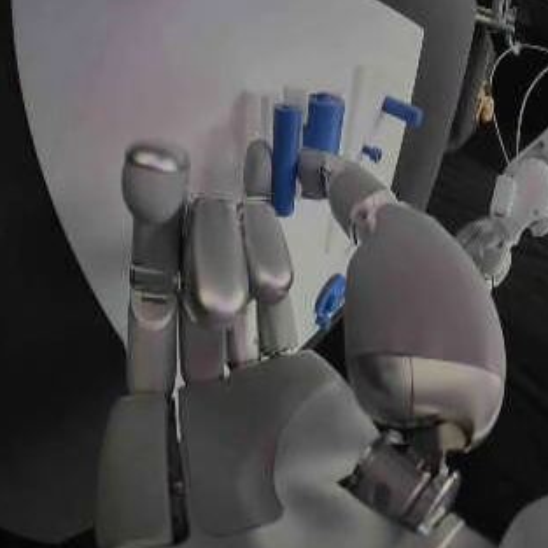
[request] Who's farther from the camera here, the spot at (195, 58) or the spot at (312, 310)?
[reply] The spot at (312, 310)
[request] Who's farther from the camera here, the spot at (174, 21) or the spot at (203, 158)?
[reply] The spot at (203, 158)
[request] Who's farther from the camera here, the spot at (373, 109) or the spot at (238, 74)?
[reply] The spot at (373, 109)
[request] what is distance of the spot at (226, 72) to the camera
[reply] Around 10.4 centimetres
